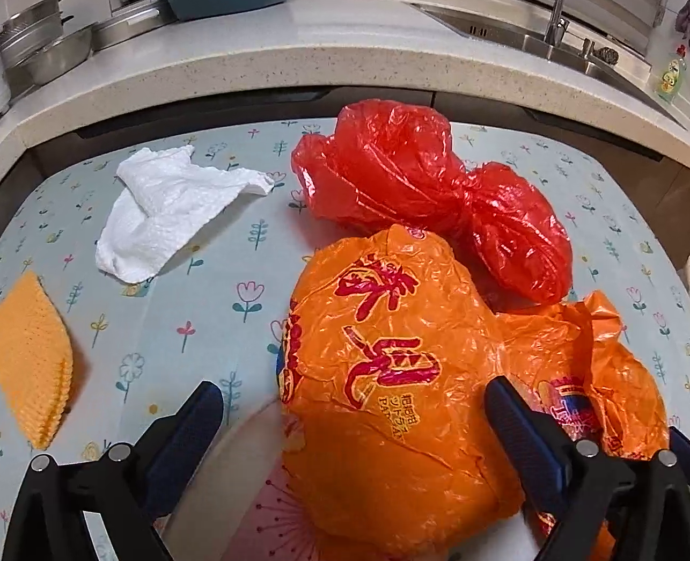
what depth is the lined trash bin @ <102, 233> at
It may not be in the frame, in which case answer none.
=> none
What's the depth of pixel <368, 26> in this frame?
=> 0.301 meters.
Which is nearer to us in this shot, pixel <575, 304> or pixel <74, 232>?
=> Pixel <575, 304>.
